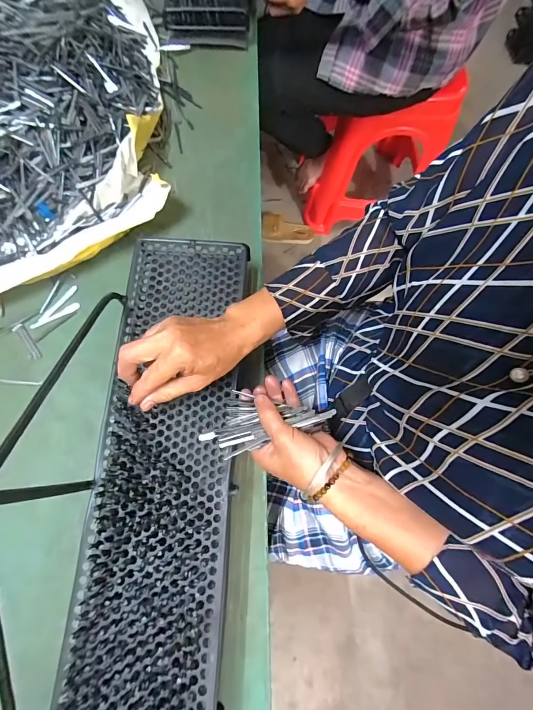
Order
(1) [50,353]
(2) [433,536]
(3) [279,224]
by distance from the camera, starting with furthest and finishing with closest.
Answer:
(3) [279,224]
(1) [50,353]
(2) [433,536]

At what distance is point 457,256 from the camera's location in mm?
277

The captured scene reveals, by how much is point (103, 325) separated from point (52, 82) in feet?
1.280

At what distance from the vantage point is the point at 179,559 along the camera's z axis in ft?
1.099

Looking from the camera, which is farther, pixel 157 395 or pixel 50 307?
pixel 50 307

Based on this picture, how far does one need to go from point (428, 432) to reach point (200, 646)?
288 millimetres

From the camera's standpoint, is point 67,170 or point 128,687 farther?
point 67,170

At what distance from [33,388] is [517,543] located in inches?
20.64

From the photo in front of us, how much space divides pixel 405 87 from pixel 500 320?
76.0 centimetres

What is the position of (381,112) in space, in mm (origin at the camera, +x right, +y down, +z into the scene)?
(281, -595, 827)

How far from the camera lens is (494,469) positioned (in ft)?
0.735

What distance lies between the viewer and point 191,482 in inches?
14.24

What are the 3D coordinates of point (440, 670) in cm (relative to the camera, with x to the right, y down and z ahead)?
(48.4, 87.6, 93.9)

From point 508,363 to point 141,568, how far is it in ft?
1.197

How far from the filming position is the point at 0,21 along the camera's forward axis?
0.539 meters

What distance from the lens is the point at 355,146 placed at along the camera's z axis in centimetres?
100.1

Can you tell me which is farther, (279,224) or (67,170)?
(279,224)

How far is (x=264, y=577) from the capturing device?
0.399m

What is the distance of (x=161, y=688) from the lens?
304 millimetres

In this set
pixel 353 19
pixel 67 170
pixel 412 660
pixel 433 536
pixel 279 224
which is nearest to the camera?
pixel 433 536

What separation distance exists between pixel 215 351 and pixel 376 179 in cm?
135.4

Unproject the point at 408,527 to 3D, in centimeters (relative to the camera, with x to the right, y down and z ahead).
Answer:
(12.7, 15.4, 30.2)

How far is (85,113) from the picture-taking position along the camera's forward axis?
1.744ft
